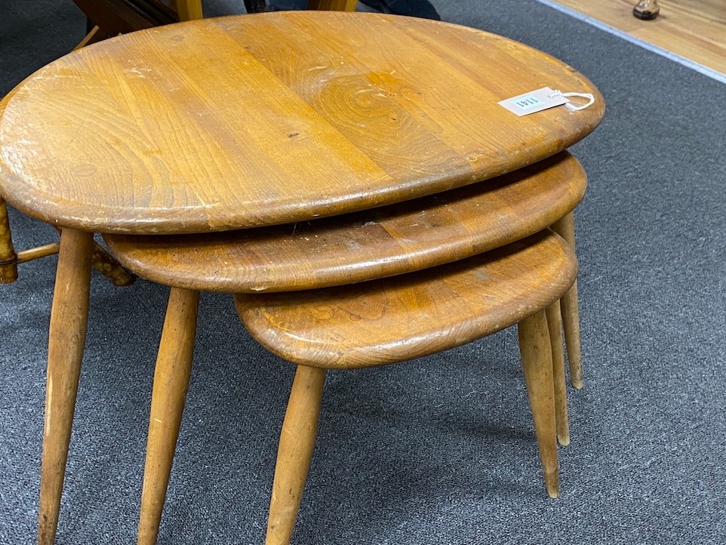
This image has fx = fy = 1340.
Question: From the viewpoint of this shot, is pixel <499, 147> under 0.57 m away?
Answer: No.

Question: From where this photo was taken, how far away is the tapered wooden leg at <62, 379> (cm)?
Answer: About 126.2 cm.

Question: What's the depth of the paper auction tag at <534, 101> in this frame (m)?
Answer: About 1.284 m.

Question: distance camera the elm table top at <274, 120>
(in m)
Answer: About 1.237 m.

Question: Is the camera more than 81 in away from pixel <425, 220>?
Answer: No.

